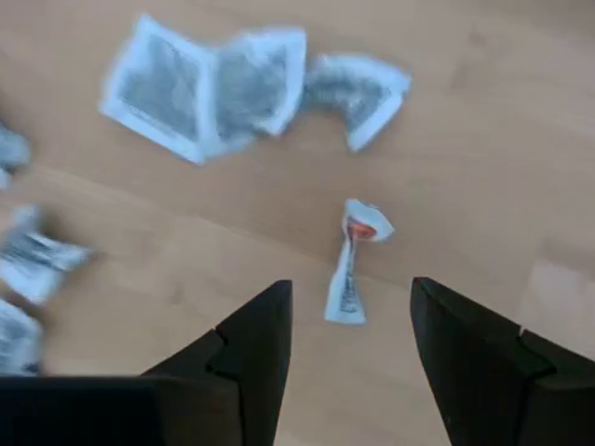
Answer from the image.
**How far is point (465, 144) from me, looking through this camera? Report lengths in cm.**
18.3 centimetres

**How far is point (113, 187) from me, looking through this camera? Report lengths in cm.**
20.0 centimetres

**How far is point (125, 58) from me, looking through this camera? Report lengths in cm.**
18.7 centimetres

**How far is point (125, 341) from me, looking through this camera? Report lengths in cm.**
20.8 centimetres

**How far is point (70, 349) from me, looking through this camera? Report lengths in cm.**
21.1 centimetres

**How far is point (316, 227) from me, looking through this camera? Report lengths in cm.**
19.4 centimetres

